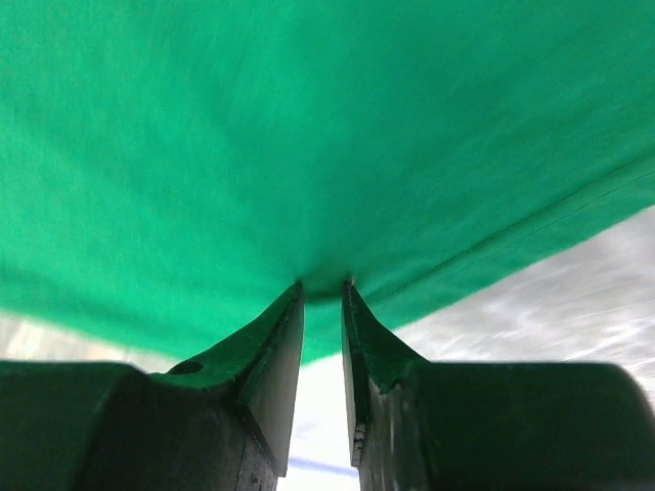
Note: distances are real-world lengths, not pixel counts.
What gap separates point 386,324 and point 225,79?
0.118 m

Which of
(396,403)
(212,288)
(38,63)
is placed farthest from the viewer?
(212,288)

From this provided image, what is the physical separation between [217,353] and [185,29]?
71 millimetres

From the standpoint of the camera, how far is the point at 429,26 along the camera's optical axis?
82 millimetres

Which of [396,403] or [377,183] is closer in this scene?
[396,403]

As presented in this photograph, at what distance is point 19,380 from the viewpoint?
3.3 cm

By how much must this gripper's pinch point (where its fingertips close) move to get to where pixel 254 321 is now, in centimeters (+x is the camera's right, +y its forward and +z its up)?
(-1.6, -4.3, -0.2)

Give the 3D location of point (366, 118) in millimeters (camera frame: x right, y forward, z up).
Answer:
(8, 100, 31)

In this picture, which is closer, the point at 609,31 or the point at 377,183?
the point at 609,31

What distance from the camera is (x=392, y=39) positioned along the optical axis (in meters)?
0.085

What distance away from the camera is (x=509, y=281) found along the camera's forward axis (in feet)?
0.478

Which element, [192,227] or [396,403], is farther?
[192,227]

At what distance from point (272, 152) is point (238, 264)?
54mm

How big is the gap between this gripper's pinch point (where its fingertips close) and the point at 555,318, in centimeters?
9.8

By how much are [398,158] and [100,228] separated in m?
0.106

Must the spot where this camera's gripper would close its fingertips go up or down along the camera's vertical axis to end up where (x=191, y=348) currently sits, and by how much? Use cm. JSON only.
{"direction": "down", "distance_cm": 3.4}

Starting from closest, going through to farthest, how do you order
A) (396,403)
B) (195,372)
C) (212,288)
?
(396,403), (195,372), (212,288)

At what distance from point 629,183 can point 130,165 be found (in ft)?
0.465

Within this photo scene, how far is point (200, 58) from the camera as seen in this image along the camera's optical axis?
0.093 meters

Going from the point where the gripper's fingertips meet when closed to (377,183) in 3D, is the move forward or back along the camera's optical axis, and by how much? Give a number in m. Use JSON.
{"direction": "back", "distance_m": 0.033}

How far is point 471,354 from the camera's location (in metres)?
0.196

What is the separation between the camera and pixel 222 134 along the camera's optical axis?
4.25 inches

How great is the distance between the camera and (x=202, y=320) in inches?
7.16

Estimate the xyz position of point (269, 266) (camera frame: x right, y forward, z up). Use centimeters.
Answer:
(-2.4, 14.8, -0.8)

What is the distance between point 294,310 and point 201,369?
5.7cm

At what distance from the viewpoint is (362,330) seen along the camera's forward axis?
0.098 m

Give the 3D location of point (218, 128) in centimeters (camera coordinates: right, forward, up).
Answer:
(-3.1, 10.7, 3.1)
